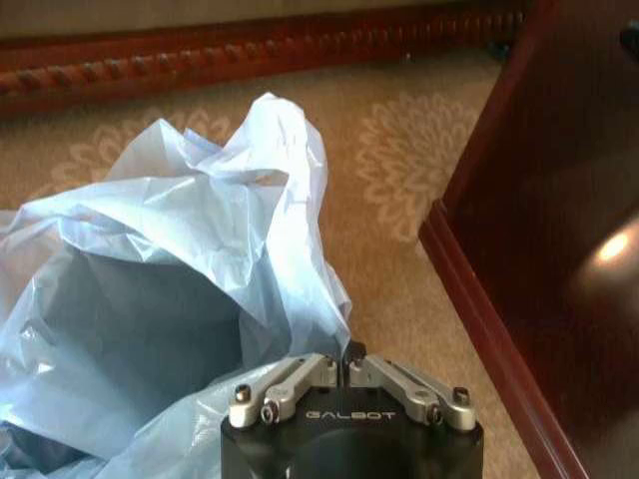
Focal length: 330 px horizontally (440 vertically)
Operator: what is distance between point (55, 81) and point (21, 49)
[cm] Number only.
Robot: 4.7
Operator: Determine the distance from point (280, 80) to point (383, 258). [cm] Number only.
Robot: 44.2
Operator: Find the distance between point (55, 81) and the camera. [cm] Number only.
Robot: 52.8
Operator: Does point (506, 299) sit beyond the 20 centimetres mark from the camera?
Robot: Yep.
Operator: Which sits further from the lens, point (383, 258) or point (329, 83)?
Robot: point (329, 83)
Operator: How far away does point (280, 80) sit from the point where this was shot? [cm] Number only.
Robot: 80.3
Operator: What distance is point (21, 49) from the camera at? [cm] Number only.
Robot: 48.8
